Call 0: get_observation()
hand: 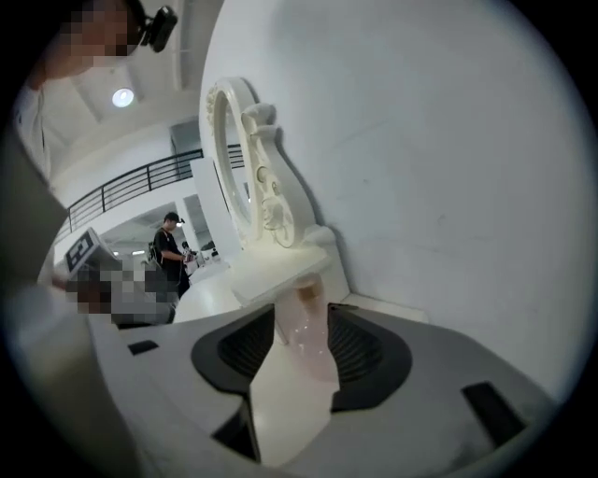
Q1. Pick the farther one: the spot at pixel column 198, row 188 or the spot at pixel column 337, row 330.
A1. The spot at pixel column 198, row 188

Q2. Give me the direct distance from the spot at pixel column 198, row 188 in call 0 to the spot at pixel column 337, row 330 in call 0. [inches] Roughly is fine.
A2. 66 inches

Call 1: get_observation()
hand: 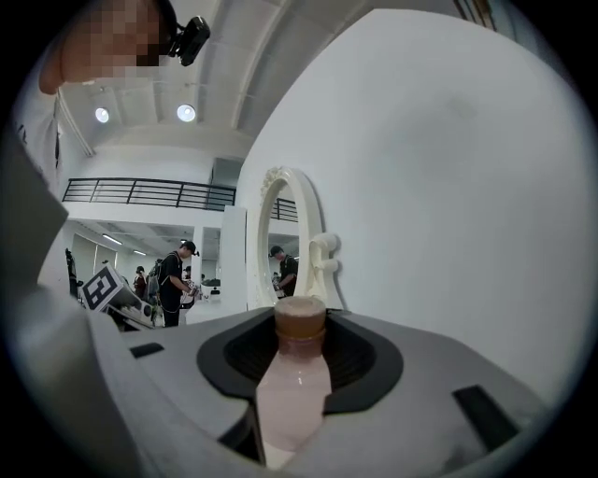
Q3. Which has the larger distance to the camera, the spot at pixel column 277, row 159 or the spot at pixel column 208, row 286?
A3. The spot at pixel column 208, row 286

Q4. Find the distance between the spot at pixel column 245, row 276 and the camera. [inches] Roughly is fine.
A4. 56 inches

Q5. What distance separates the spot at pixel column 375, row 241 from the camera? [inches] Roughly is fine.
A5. 10 inches

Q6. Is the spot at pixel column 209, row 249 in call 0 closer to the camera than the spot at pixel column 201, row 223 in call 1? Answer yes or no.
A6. Yes

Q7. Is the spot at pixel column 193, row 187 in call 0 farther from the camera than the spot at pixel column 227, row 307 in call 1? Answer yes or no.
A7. Yes

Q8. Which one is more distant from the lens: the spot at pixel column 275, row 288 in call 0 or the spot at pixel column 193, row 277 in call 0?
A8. The spot at pixel column 193, row 277 in call 0

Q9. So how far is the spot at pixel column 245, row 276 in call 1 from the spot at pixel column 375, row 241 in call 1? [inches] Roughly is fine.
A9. 56 inches

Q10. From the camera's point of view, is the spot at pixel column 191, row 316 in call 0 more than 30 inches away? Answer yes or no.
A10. No

